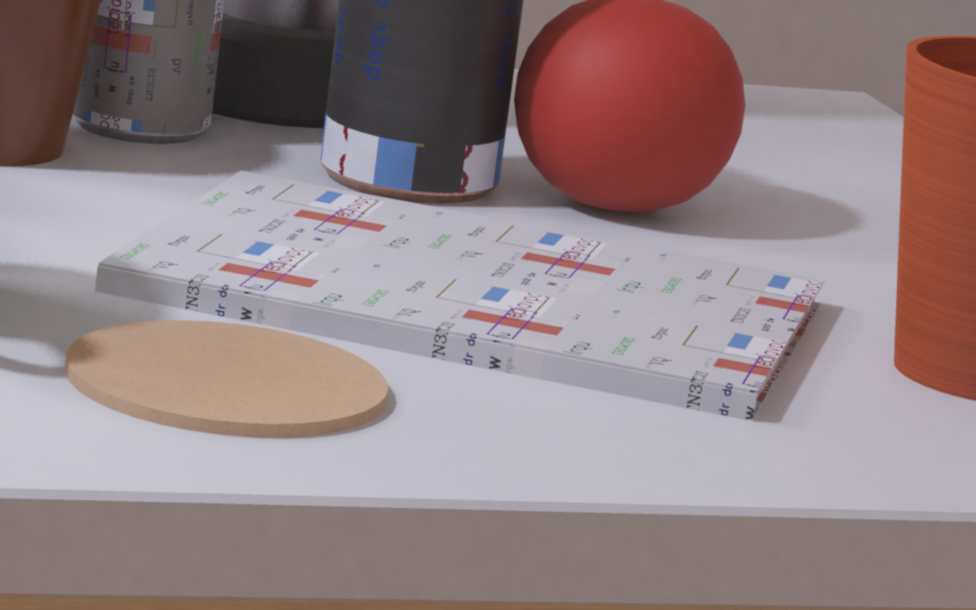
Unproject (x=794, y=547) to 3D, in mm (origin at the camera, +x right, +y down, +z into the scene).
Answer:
(84, 67, 882)

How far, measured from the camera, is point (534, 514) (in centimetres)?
85.7

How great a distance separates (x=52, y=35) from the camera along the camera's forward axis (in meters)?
1.111

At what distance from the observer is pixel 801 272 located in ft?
3.690

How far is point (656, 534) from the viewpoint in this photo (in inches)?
34.23

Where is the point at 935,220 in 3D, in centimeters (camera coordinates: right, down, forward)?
(13.8, -2.6, 99.1)

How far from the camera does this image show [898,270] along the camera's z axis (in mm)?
1018

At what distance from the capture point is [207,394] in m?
0.897

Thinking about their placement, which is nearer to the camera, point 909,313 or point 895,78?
point 909,313

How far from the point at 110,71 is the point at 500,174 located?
15.1cm

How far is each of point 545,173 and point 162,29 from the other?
149 millimetres

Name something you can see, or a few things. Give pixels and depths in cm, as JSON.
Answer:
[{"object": "coaster", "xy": [226, 378], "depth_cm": 91.3}]

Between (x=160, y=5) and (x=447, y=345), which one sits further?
(x=160, y=5)

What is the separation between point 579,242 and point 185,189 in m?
0.143

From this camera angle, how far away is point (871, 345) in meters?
1.047

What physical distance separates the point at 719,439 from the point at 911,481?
57 mm

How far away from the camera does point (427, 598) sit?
85.6cm

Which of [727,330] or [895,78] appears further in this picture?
[895,78]
